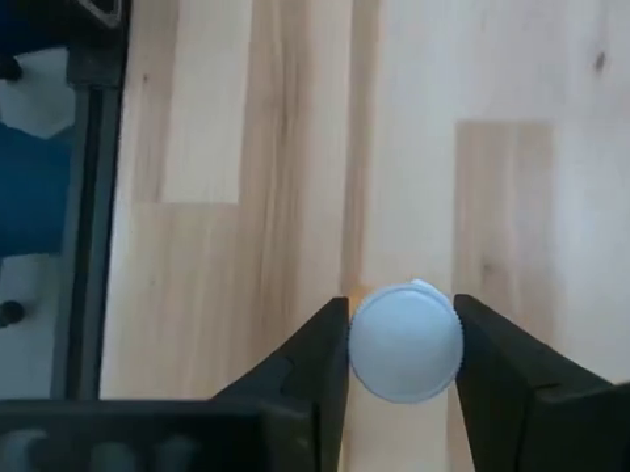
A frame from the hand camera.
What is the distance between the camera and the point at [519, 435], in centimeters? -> Around 6.3 centimeters
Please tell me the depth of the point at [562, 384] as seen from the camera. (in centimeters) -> Around 5.8 centimeters
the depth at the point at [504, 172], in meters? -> Around 0.164 meters
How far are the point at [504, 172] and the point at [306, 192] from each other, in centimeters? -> Around 8.0 centimeters
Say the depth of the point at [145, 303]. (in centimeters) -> Around 18.3 centimeters
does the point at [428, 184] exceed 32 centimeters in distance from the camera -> No
